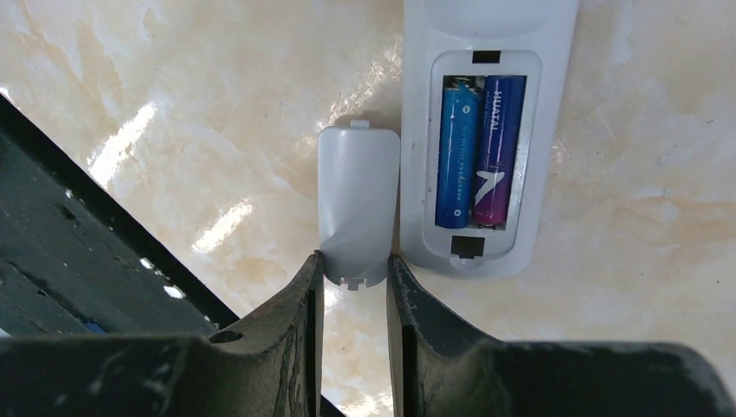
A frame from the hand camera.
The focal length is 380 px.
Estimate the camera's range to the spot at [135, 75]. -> 138 mm.
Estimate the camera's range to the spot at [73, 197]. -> 167 mm.
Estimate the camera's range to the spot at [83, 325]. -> 196 mm.
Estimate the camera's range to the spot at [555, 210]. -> 129 mm.
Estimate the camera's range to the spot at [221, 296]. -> 177 mm.
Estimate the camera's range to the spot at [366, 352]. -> 175 mm.
